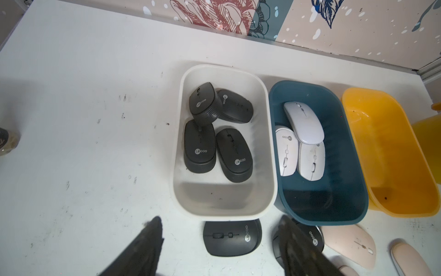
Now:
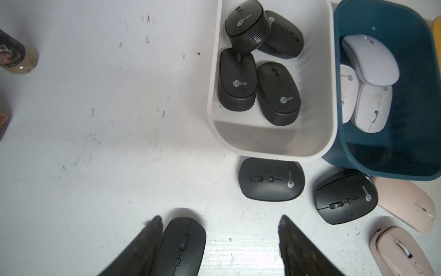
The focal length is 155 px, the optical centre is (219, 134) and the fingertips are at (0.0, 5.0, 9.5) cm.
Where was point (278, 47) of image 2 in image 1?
[232, 116]
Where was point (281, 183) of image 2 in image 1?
[240, 238]
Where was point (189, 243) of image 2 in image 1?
out of view
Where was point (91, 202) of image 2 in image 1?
out of view
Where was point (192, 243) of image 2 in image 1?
out of view
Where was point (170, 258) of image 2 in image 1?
out of view
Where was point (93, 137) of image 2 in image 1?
[66, 210]
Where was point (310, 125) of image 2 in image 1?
[262, 181]
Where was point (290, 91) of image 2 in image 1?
[243, 153]
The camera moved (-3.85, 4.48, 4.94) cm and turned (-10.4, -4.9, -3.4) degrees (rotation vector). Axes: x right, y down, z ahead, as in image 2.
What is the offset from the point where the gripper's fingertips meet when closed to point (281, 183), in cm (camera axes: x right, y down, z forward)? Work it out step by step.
In image 1: (240, 238)
Lens distortion: small
Corrected for the turn = (240, 238) rotated by (10.4, 4.9, 3.4) degrees = (246, 204)
Parallax in x = 246 - 281 = -35 px
Pixels from centre = 246 - 219 = 27 px
Depth = (focal length * move right - pixels from centre * move ahead) / parallax = (155 * (-3.85) - 27 * 4.94) / (-35) = (-596.75 - 133.38) / (-35) = -730.13 / (-35) = 20.9 cm
Right of the camera ~ 8.5 cm
Down from the camera ~ 6.2 cm
From the fingertips = (right, down, depth) - fingertips = (8.5, 6.2, 20.9) - (0.0, 5.0, 9.5) = (8.5, 1.2, 11.4) cm
Between the fingers? no
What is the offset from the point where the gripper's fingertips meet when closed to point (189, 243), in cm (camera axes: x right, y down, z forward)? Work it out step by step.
In image 1: out of view, so can't triangulate
Depth by eye ~ 19.1 cm
Right of the camera ~ -3.7 cm
Down from the camera ~ 12.6 cm
From the fingertips = (right, down, depth) - fingertips = (-3.7, 12.6, 19.1) - (0.0, 5.0, 9.5) = (-3.7, 7.6, 9.6) cm
Between the fingers? no
